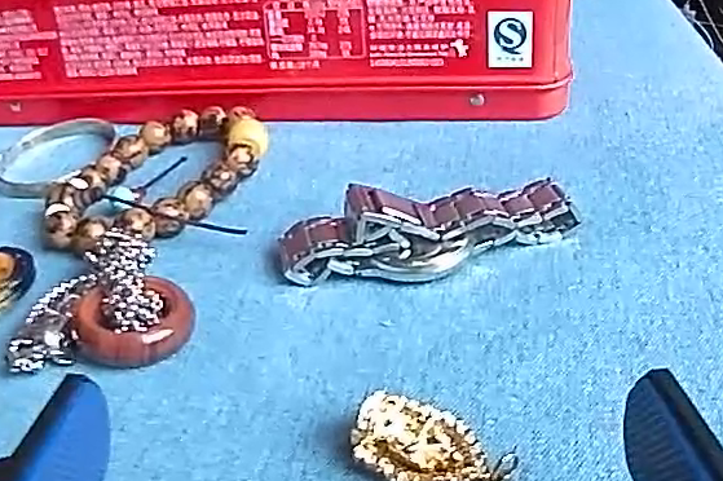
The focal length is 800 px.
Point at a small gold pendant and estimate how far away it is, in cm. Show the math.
Pixel: (424, 444)
Edge pixels: (351, 426), (510, 479)
Size in pixels = sqrt((510 - 351)**2 + (479 - 426)**2) = 168 px
Actual size ~ 3.1 cm
Distance from the camera = focal length * actual size / size in pixels = 800 * 3.1 / 168 = 14.8 cm
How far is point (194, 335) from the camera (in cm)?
18.1
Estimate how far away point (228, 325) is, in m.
0.18
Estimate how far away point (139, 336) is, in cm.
16.9
